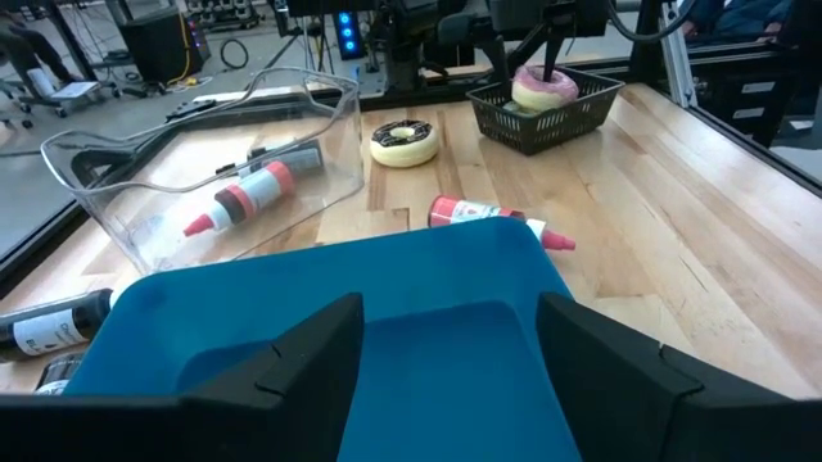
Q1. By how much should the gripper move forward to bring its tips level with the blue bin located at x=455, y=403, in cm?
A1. 9.9

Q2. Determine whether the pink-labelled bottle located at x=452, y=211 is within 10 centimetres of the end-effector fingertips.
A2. No

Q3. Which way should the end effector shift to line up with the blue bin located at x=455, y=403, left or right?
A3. right

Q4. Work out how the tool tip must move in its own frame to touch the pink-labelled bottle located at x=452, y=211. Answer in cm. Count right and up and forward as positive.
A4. [2.1, -4.5, 23.7]

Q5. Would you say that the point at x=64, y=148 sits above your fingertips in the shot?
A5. Yes

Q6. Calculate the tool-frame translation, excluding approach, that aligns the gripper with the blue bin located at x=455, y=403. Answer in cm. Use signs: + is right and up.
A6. [1.3, -12.1]

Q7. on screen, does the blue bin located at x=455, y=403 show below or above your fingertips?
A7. Below

